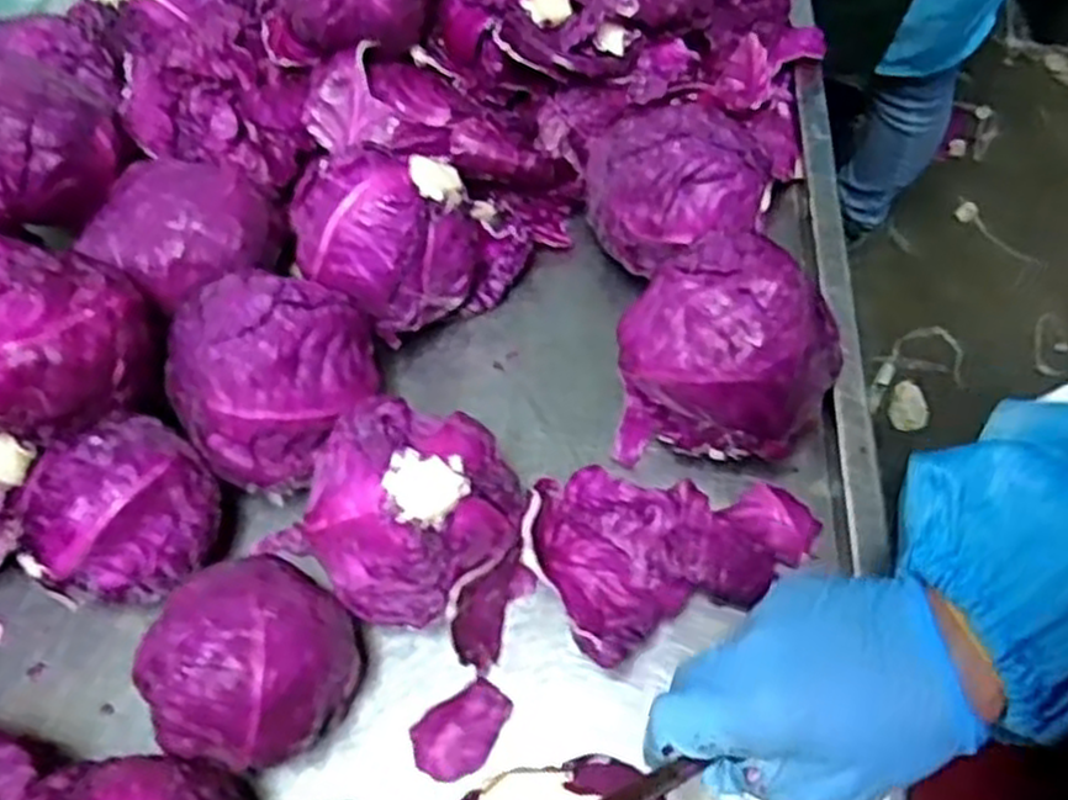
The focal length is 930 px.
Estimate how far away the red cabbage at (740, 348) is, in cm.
55.2
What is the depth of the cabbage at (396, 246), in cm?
59.5
